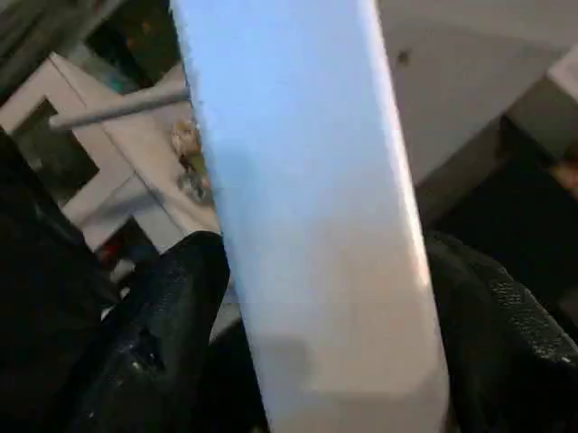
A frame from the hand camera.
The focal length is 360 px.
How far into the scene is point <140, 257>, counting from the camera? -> About 65.5 centimetres.
